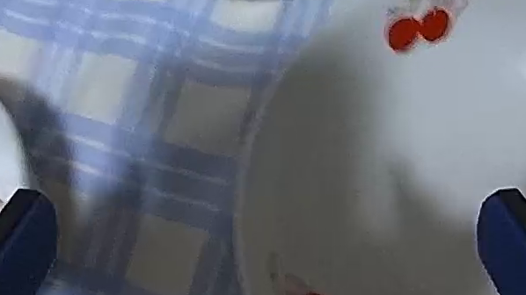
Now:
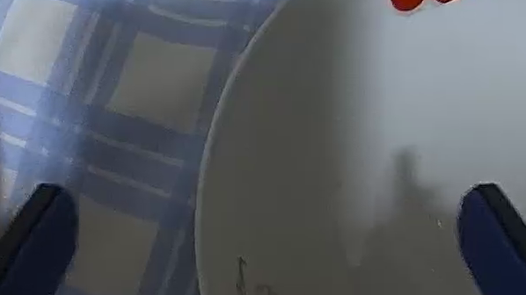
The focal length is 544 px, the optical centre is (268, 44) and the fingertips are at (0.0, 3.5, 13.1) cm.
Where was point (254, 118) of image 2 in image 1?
[279, 141]
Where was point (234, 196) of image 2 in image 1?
[265, 202]
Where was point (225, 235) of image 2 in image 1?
[259, 233]
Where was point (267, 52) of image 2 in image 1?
[289, 91]
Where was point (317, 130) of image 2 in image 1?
[332, 149]
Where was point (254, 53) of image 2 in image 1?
[278, 92]
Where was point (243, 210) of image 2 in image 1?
[274, 214]
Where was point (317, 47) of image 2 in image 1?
[329, 84]
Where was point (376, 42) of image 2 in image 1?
[377, 77]
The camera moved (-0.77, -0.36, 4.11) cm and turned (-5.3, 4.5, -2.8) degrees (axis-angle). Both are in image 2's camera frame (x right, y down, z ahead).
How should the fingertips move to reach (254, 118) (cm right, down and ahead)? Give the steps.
In image 1: (279, 141)
Lens distortion: small
Without the rotation = (279, 141) rotated by (5.3, -4.5, 2.8) degrees = (233, 89)
Parallax in y = 89 − 118 = -29 px
Pixels from centre = 89 − 44 = 45 px
Depth = (focal length × move down − pixels from centre × move ahead) ÷ parallax = (544 × (-0.36) − 45 × 4.11) ÷ (-29) = (-195.84 − 184.95) ÷ (-29) = -380.79 ÷ (-29) = 13.1 cm
Right of the camera = (x − centre x) × depth ÷ focal length = (254 − 268) × 13.1 ÷ 544 = -0.3 cm
Down from the camera = (y − centre y) × depth ÷ focal length = (118 − 44) × 13.1 ÷ 544 = 1.8 cm
From the fingertips = (right, down, depth) − fingertips = (-0.3, 1.8, 13.1) − (0.0, 3.5, 13.1) = (-0.3, -1.7, 0.0) cm
Would the fingertips close on that exact spot? maybe
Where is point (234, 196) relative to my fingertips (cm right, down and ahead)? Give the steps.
In image 1: (265, 202)
Lens distortion: small
Without the rotation = (265, 202) rotated by (5.3, -4.5, 2.8) degrees = (216, 148)
Parallax in y = 148 − 196 = -48 px
Pixels from centre = 148 − 44 = 104 px
Depth = (focal length × move down − pixels from centre × move ahead) ÷ parallax = (544 × (-0.36) − 104 × 4.11) ÷ (-48) = (-195.84 − 427.44) ÷ (-48) = -623.28 ÷ (-48) = 13.0 cm
Right of the camera = (x − centre x) × depth ÷ focal length = (234 − 268) × 13.0 ÷ 544 = -0.8 cm
Down from the camera = (y − centre y) × depth ÷ focal length = (196 − 44) × 13.0 ÷ 544 = 3.6 cm
From the fingertips = (right, down, depth) − fingertips = (-0.8, 3.6, 13.0) − (0.0, 3.5, 13.1) = (-0.8, 0.1, -0.1) cm
Would the fingertips close on that exact spot? yes
